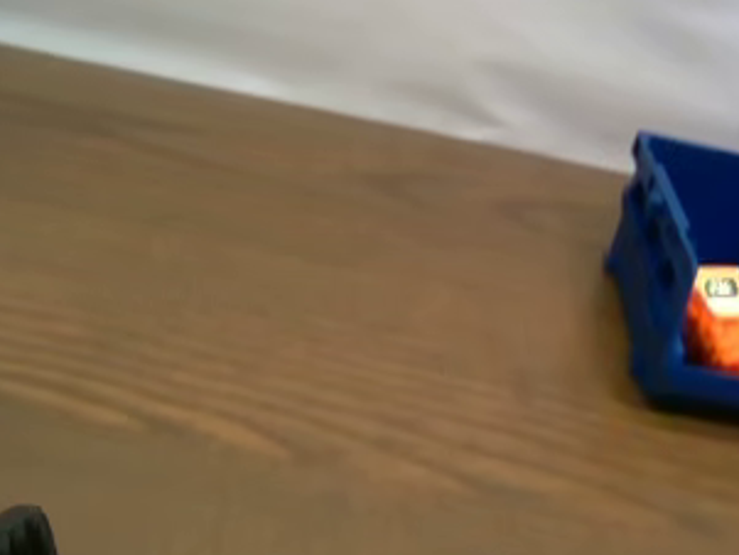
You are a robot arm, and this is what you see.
> What depth would a depth sensor at the camera report for the spot at (546, 124)?
23.2 inches
> What depth would a depth sensor at the camera report for the spot at (492, 74)?
22.8 inches
> What depth would a depth sensor at the camera report for the spot at (516, 504)?
12.6 inches
> What depth would a depth sensor at the camera report for the spot at (394, 379)?
14.7 inches
